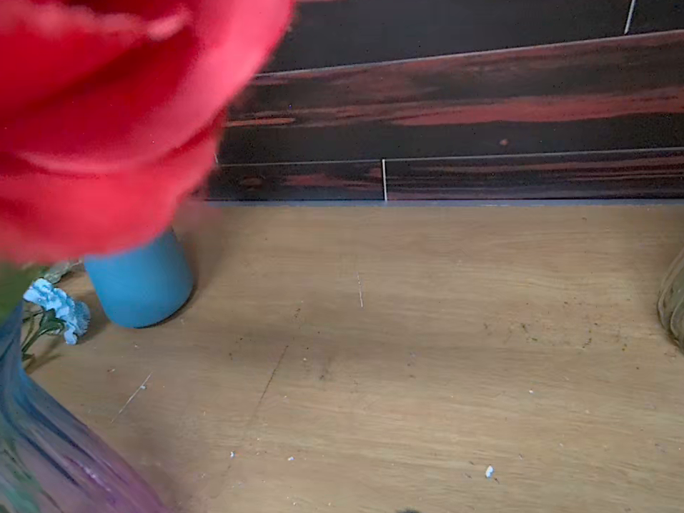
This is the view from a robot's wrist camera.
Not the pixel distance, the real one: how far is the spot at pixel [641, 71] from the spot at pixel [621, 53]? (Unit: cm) 2.5 cm
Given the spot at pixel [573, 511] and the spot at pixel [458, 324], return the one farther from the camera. The spot at pixel [458, 324], I'd say.
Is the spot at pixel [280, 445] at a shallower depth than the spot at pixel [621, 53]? Yep.
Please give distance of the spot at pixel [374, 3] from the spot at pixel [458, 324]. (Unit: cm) Roughly 30.6 cm in a straight line.
